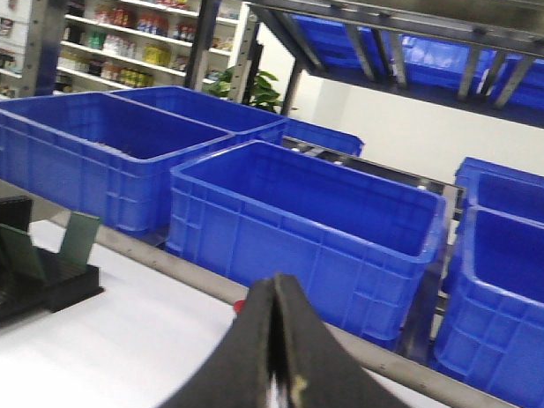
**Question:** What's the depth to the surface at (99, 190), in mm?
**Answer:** 786 millimetres

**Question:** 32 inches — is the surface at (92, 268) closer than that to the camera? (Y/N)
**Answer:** Y

